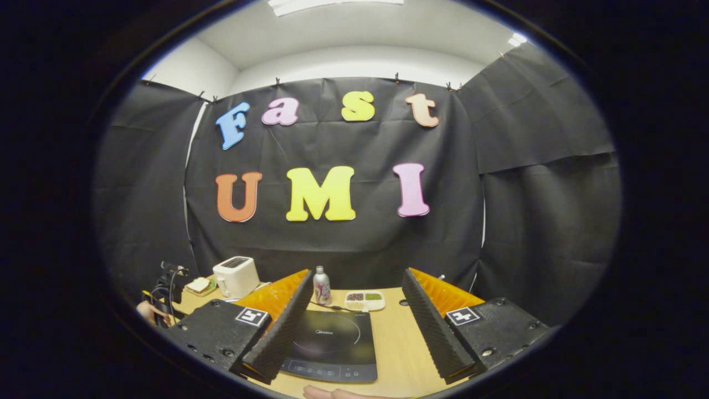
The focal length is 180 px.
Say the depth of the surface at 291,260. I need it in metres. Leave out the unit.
0.878
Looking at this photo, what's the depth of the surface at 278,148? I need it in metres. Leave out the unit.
0.933
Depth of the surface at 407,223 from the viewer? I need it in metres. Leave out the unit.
0.887
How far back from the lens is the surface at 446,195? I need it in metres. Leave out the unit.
0.897
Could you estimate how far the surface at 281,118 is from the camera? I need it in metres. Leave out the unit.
0.954
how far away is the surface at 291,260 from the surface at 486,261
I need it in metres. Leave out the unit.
1.104
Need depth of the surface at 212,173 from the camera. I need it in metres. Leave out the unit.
0.879
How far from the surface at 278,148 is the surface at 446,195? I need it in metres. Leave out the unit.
0.996
